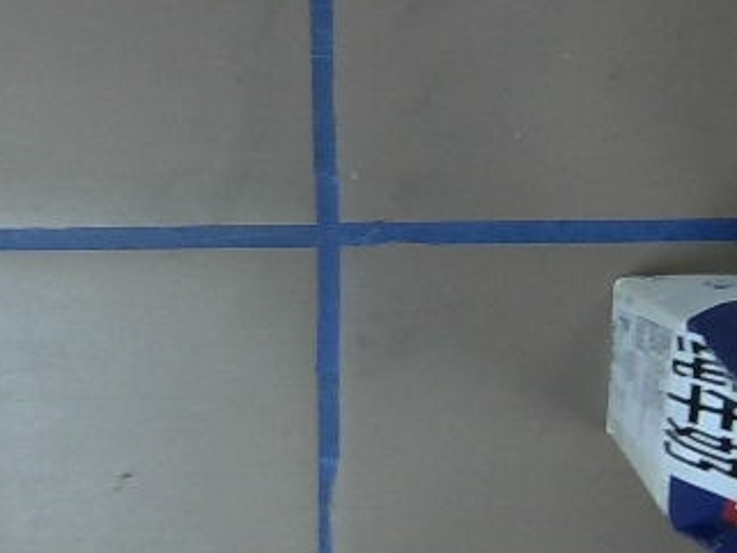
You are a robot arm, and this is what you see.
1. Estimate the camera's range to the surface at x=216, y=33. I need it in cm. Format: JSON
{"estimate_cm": 45.7}
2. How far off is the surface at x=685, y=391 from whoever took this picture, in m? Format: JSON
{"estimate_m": 0.361}
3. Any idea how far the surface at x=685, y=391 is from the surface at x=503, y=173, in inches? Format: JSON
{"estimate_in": 5.5}
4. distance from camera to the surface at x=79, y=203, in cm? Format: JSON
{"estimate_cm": 47.0}
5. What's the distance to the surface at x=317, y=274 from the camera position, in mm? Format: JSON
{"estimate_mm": 471}
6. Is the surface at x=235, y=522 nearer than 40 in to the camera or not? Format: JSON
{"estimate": true}
